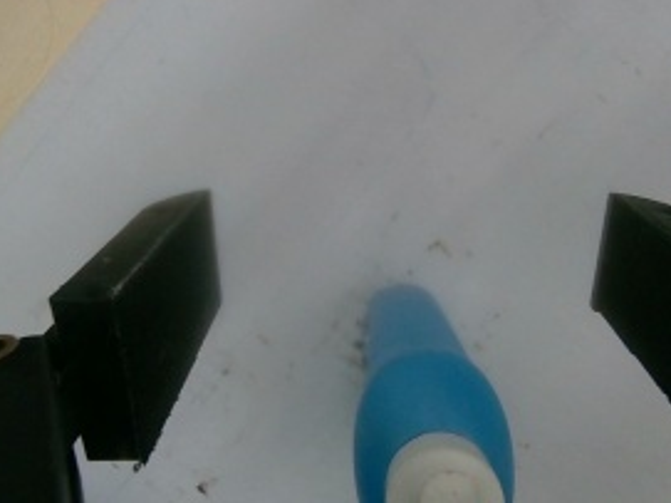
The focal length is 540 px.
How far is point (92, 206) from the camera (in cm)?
33.9
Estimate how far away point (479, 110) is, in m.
0.333
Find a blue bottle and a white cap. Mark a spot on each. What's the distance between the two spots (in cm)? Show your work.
Blue bottle: at (432, 434), depth: about 15.9 cm
White cap: at (439, 472), depth: about 14.1 cm
Difference in the image plane: about 0.2 cm
Depth difference = 15.9 - 14.1 = 1.8 cm
Total distance = sqrt(difference in the image plane^2 + depth difference^2) = sqrt(0.2^2 + 1.8^2) = 1.8 cm
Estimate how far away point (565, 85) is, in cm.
33.1
